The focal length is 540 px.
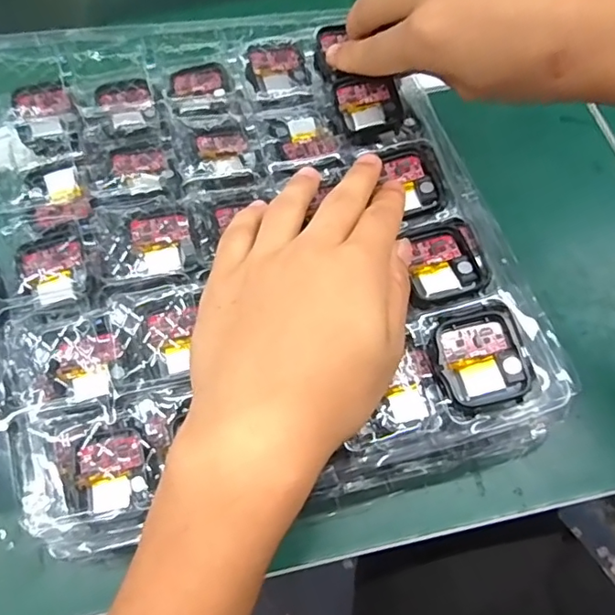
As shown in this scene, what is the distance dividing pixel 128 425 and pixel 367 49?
0.785ft

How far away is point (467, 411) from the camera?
0.825 ft

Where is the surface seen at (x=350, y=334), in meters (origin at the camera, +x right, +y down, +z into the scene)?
(0.017, 0.011, 0.213)

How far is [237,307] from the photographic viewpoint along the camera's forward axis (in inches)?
9.09

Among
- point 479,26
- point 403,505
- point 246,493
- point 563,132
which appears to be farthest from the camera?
point 563,132

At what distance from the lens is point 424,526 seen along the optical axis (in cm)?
28.5

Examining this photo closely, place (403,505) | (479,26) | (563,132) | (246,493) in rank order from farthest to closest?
(563,132) > (403,505) > (479,26) > (246,493)

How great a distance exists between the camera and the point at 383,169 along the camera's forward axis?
12.17 inches

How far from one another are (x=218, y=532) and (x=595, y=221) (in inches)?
12.58

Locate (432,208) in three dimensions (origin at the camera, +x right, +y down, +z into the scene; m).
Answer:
(0.068, -0.054, 0.299)

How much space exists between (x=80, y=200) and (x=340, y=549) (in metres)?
0.244

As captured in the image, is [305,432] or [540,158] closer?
[305,432]

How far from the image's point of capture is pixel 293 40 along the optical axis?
0.357m

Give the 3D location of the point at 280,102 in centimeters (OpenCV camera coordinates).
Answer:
(-1.7, -12.8, 34.6)

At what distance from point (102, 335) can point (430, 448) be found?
173 mm

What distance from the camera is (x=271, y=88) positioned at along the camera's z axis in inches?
13.83

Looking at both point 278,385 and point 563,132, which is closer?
point 278,385

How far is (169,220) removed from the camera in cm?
29.2

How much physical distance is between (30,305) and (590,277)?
33.6 cm

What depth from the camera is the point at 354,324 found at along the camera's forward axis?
0.703 feet

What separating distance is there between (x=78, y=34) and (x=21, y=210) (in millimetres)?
119

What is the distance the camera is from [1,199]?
0.287 m

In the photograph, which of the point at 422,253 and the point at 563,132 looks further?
the point at 563,132
